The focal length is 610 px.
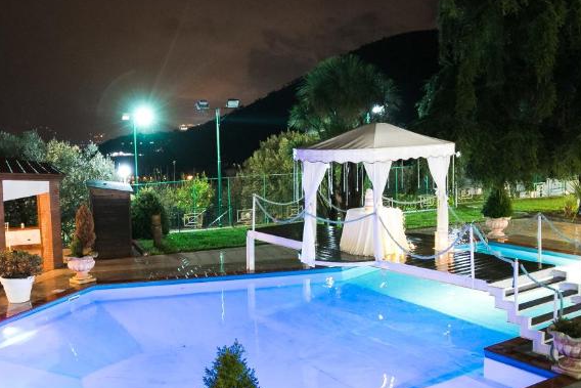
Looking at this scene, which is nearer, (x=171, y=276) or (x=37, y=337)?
(x=37, y=337)

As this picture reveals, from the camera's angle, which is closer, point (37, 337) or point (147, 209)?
point (37, 337)

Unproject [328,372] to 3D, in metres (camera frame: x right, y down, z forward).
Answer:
(0.58, 2.74, 9.52)

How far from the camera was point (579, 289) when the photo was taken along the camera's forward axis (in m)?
10.8

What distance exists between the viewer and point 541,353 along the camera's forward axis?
28.8 feet

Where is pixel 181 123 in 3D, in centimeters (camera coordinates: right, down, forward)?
(-453, -292, 2513)

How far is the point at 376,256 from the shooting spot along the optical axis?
1337 cm

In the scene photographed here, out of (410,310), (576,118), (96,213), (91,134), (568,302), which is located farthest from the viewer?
(91,134)

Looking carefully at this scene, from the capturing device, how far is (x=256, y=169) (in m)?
27.9

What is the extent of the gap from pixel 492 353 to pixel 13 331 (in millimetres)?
8248

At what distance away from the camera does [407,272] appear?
12622 millimetres

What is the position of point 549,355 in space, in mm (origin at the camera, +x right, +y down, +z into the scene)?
(3465, 2176, 8548)

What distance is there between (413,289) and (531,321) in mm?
4219

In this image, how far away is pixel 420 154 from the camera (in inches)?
537

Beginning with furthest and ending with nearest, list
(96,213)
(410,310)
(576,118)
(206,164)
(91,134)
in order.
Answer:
(206,164), (91,134), (576,118), (96,213), (410,310)

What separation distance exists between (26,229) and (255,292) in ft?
27.1

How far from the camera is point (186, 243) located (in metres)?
18.0

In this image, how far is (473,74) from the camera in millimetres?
19595

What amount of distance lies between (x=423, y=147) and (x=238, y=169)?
15.3m

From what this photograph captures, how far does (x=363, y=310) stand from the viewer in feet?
41.4

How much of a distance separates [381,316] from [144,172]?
2661 inches

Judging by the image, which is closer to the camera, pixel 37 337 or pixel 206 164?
pixel 37 337

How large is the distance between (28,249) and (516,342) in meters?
13.4
